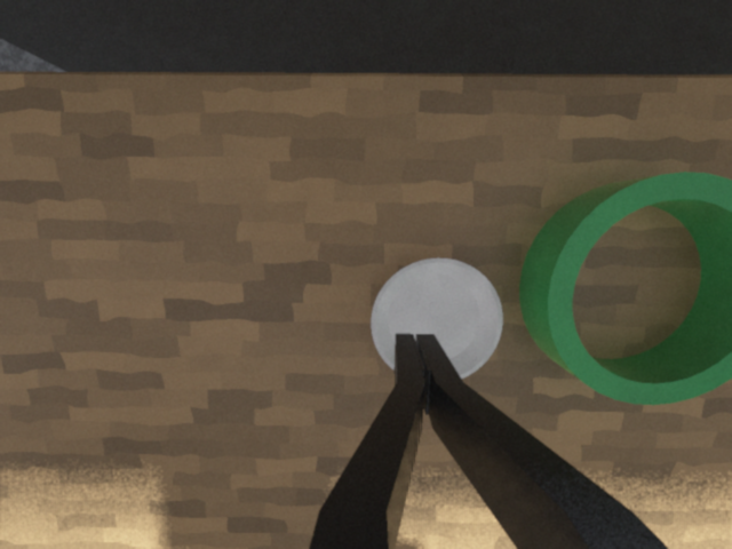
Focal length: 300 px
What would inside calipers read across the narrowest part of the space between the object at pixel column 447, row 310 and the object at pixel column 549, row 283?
1.2cm.
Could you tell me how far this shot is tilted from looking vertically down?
9°.
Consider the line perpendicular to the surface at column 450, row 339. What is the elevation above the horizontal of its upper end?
90°.
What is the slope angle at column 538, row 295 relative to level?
90°.
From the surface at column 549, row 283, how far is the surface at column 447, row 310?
4.4cm.
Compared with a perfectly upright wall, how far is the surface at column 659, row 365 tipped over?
0°.
